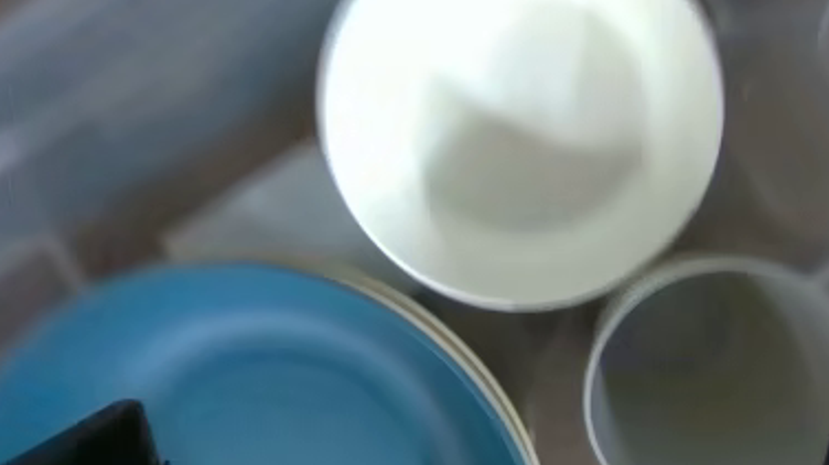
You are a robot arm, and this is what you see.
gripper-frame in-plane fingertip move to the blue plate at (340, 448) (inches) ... left by 2.4, down by 5.4
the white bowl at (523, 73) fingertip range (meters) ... 0.168
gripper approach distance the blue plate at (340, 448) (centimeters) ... 12.7
